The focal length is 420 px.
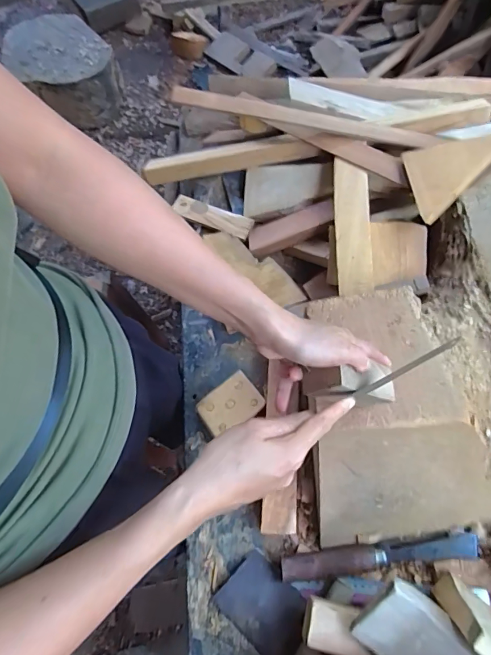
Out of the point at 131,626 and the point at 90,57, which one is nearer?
the point at 131,626

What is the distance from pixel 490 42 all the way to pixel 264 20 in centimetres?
101.0

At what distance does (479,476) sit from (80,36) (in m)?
1.851

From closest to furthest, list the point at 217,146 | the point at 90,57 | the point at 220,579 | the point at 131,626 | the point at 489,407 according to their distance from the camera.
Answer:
the point at 489,407 < the point at 220,579 < the point at 217,146 < the point at 131,626 < the point at 90,57

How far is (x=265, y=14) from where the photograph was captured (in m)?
1.859

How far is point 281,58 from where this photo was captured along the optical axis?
164.9 cm

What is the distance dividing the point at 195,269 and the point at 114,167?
0.093 metres

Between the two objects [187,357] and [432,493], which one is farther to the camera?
[187,357]

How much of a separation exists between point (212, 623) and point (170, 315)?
100.4 cm

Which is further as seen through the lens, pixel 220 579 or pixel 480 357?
pixel 220 579

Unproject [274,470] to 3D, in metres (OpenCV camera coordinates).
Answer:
(0.026, 0.115, 0.347)

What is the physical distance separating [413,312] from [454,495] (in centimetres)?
24.3

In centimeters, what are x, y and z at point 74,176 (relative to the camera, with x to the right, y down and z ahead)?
(-11.4, -10.3, 29.8)

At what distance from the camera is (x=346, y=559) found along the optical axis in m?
0.555

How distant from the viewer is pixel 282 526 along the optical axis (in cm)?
56.5

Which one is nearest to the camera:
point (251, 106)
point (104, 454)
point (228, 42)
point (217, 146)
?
point (104, 454)

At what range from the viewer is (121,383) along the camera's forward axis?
0.386 meters

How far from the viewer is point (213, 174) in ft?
2.617

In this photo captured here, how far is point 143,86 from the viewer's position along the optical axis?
1.729m

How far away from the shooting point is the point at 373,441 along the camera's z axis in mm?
496

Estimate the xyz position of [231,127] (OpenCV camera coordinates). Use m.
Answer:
(-0.023, -0.408, 0.853)

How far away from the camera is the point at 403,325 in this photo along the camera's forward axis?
0.523m

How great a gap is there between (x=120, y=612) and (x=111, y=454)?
101.5 cm
